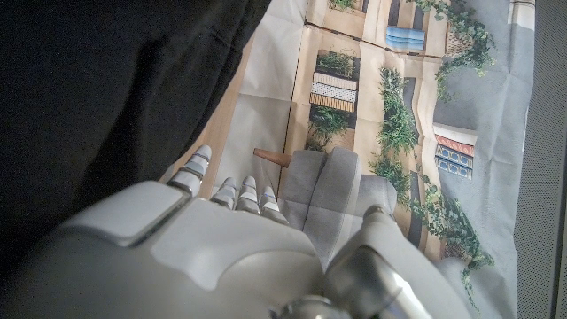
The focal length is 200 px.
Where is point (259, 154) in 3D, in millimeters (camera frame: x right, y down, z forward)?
(-73, -29, 536)

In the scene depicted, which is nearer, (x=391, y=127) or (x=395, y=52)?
(x=391, y=127)

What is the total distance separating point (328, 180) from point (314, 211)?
0.087 m

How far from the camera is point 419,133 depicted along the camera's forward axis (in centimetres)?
56.8

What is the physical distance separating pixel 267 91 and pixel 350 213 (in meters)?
0.374

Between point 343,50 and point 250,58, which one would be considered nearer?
point 250,58

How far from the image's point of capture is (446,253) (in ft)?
1.702

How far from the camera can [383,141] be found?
0.534 metres

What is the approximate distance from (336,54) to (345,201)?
0.392 m

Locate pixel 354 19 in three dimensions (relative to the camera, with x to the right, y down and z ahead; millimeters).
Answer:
(213, -420, 607)

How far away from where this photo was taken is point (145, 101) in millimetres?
65

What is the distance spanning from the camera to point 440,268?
19.78 inches

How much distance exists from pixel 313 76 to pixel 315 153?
201 mm

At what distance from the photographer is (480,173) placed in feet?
1.988

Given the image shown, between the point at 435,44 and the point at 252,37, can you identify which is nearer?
the point at 252,37

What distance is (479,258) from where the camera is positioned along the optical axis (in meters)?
0.526

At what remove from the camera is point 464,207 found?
0.574 m
